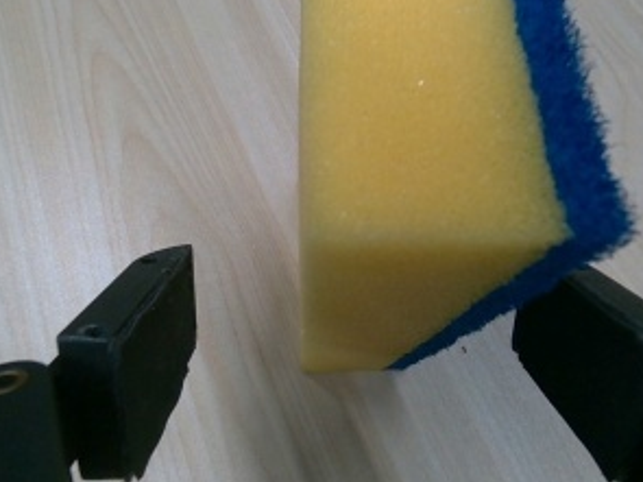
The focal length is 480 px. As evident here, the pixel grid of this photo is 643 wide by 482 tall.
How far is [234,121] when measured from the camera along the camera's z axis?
0.593 feet

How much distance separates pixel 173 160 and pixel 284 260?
0.06m

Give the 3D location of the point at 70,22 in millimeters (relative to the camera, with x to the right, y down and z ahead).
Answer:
(-106, -92, 196)

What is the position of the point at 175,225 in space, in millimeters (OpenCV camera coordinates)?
(-51, -5, 164)

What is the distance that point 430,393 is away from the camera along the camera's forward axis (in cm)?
14.7

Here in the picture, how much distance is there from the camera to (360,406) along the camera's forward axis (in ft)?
0.47

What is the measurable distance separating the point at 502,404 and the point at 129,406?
118mm

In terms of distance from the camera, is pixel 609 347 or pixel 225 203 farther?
pixel 225 203

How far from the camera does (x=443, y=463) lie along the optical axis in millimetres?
140

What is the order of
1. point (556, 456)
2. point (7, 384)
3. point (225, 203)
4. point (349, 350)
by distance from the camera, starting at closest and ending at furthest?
point (7, 384) → point (349, 350) → point (556, 456) → point (225, 203)

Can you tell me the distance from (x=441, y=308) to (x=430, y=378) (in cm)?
8.1

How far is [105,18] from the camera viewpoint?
0.20 metres

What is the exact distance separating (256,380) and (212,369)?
14mm

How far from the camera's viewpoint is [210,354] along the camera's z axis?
148 mm

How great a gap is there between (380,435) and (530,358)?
0.06 meters

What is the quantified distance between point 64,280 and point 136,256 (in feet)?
0.08

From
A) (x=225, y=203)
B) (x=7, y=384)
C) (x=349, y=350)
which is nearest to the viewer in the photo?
(x=7, y=384)

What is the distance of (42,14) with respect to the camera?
197 mm

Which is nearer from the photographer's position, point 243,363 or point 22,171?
point 243,363

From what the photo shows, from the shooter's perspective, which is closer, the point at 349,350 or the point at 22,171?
the point at 349,350

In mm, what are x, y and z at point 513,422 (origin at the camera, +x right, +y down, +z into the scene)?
(58, 55, 145)

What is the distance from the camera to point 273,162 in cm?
17.5

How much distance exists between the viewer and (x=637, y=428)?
6.9 centimetres
